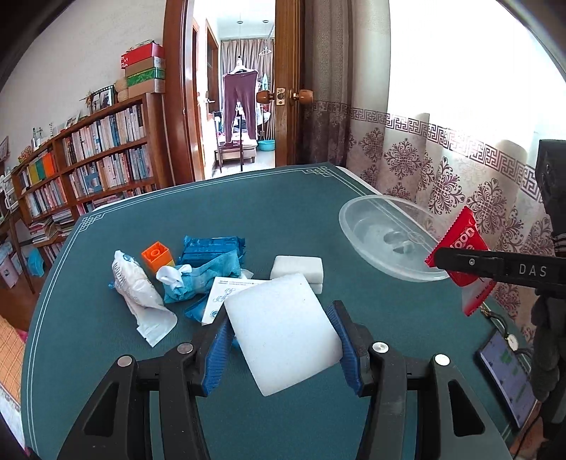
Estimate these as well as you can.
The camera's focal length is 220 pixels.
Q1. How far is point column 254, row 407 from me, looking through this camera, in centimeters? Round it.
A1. 16

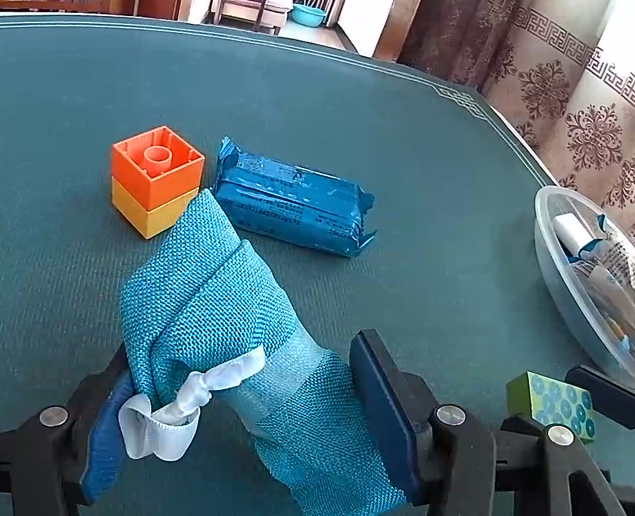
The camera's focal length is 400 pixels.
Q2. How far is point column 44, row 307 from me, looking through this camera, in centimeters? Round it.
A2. 14

